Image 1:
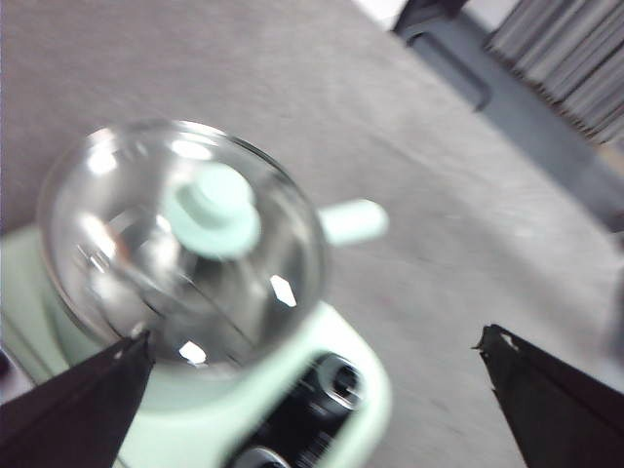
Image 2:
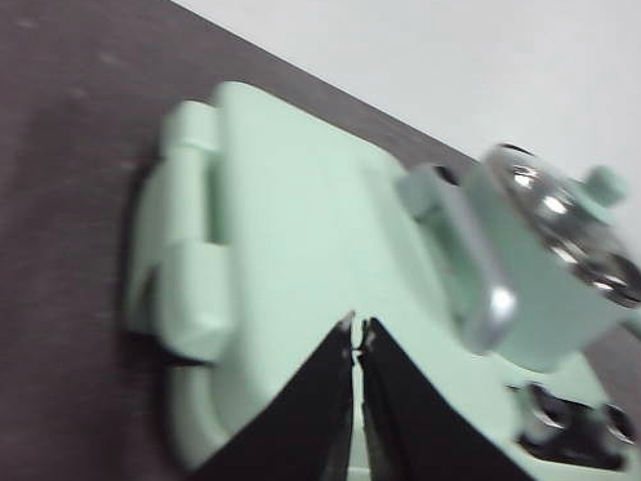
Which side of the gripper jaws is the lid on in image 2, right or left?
Right
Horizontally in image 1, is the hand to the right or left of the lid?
Right
